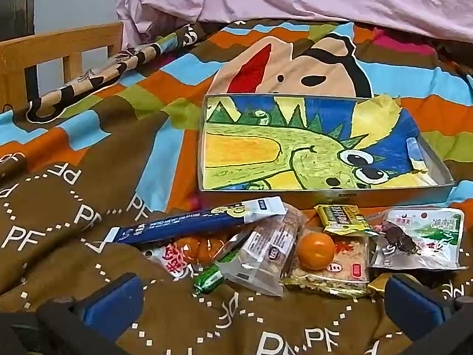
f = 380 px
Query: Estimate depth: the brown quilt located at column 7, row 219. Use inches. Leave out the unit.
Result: 11.0
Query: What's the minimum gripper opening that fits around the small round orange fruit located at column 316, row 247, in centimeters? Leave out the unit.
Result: 3.4
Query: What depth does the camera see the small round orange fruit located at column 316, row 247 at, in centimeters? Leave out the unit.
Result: 33.1
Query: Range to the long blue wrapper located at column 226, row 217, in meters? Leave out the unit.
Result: 0.347
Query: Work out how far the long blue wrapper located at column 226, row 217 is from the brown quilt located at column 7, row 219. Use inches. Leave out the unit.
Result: 8.0
